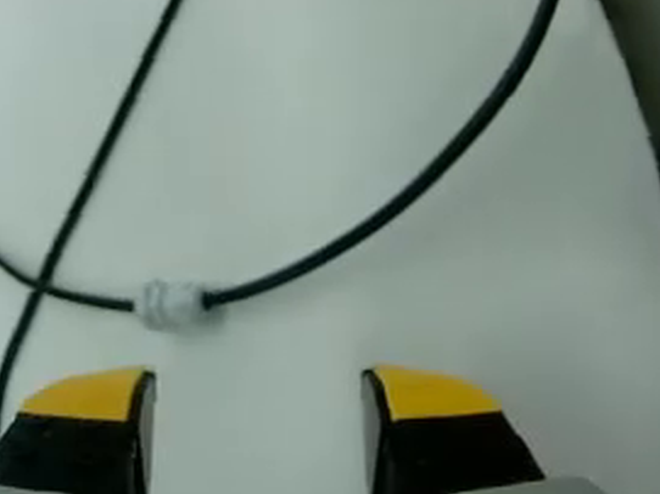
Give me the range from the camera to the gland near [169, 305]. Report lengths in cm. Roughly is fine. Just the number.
22
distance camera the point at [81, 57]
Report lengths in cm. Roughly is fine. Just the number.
29
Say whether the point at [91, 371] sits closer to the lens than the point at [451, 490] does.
no
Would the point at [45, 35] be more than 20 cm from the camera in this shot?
yes
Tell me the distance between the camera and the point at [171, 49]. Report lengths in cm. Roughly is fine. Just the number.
27
